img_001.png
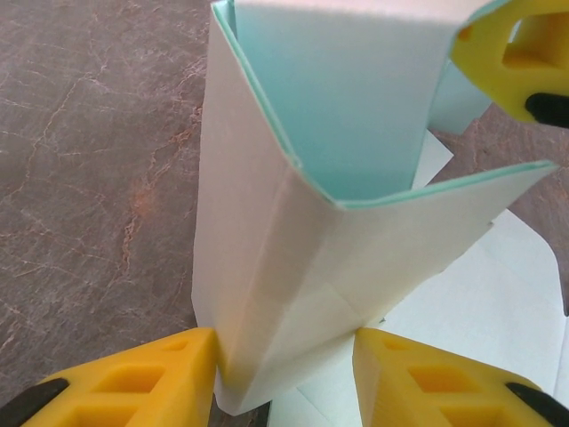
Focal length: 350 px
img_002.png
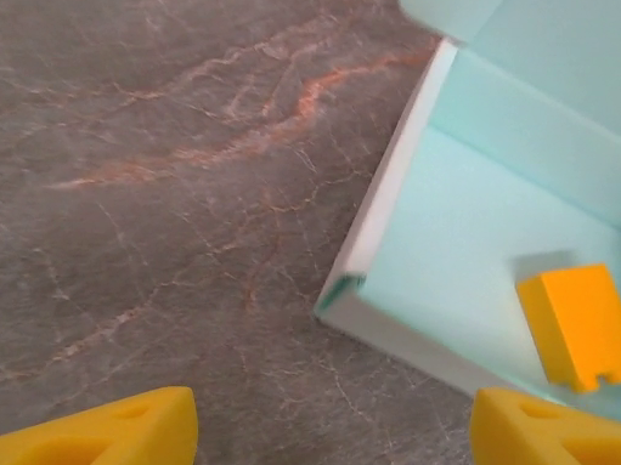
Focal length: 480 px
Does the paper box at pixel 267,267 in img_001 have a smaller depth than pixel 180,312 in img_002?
Yes

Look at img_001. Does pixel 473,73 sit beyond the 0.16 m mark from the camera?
No

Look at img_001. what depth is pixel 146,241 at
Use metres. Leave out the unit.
0.152

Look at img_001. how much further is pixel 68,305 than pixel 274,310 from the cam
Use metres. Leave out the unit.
0.066

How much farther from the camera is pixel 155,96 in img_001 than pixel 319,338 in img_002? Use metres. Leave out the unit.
0.039

